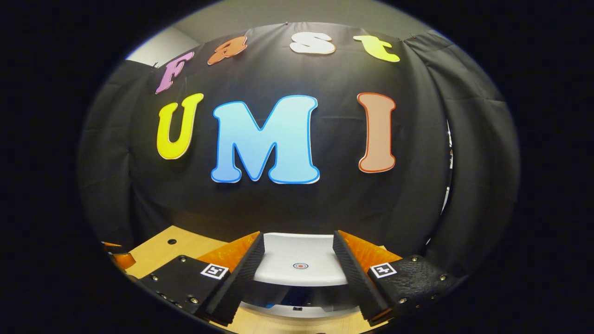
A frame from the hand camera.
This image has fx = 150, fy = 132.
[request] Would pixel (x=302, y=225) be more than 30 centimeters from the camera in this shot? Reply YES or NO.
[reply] YES
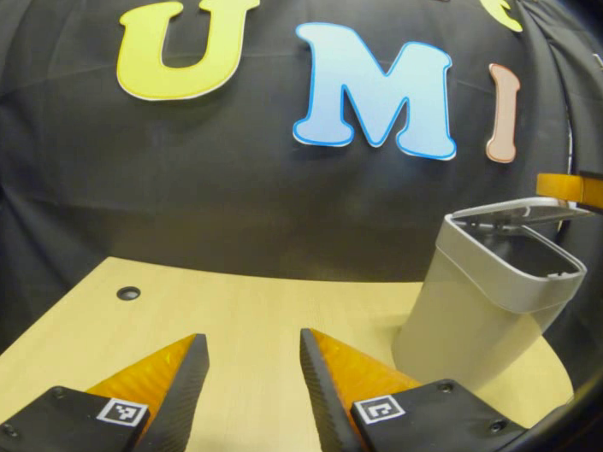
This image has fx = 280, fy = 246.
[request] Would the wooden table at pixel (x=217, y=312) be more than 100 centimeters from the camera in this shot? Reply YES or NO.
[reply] NO
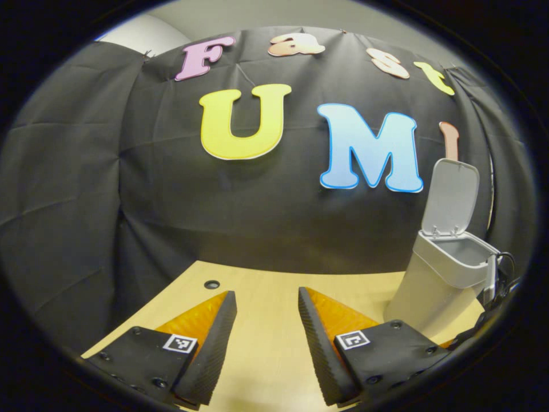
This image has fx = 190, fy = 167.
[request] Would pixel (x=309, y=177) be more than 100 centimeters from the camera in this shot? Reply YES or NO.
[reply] NO
